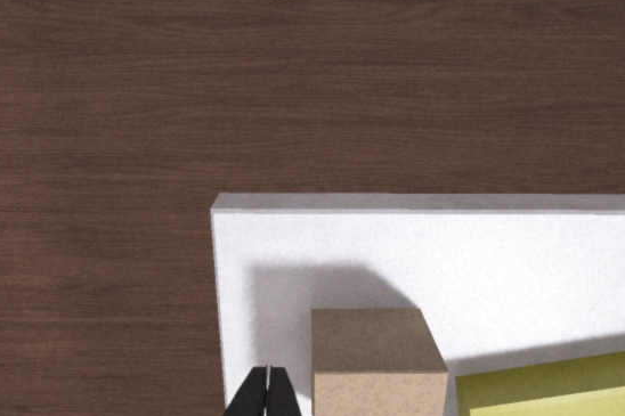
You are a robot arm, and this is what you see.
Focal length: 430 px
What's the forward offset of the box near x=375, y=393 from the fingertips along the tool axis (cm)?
roughly 3.1 centimetres
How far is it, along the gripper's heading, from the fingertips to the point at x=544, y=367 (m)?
roughly 0.079 metres
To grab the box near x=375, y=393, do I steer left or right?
right
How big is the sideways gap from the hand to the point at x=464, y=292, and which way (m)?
right 0.099 metres
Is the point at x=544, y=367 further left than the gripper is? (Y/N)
N
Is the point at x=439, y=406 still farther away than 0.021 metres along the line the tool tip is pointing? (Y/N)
Y
